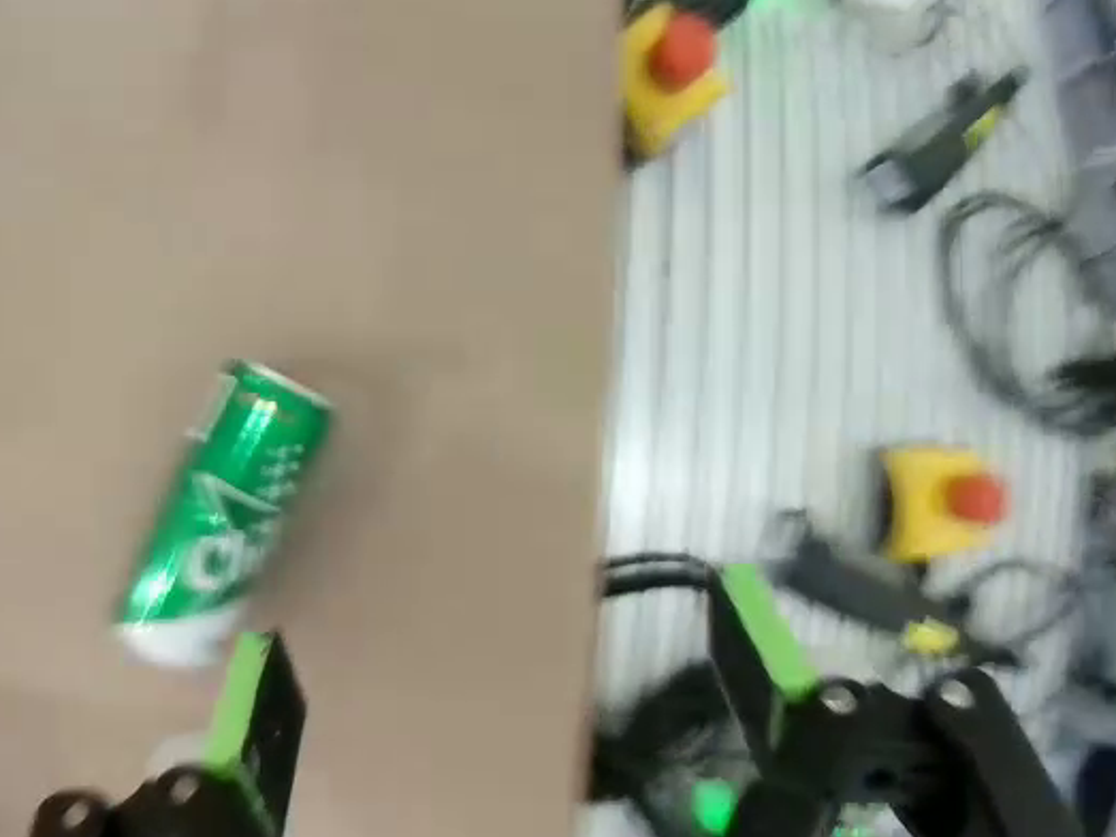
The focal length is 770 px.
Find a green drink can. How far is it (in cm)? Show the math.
Location: (259, 434)
Endpoints: (168, 496), (273, 543)
Size in pixels = sqrt((273 - 168)^2 + (543 - 496)^2) = 115 px
Physical size: about 4.8 cm
Distance = focal length * physical size / size in pixels = 770 * 4.8 / 115 = 32.1 cm
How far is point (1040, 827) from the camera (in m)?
0.061
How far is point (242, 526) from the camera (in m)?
0.301
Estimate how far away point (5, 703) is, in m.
0.327
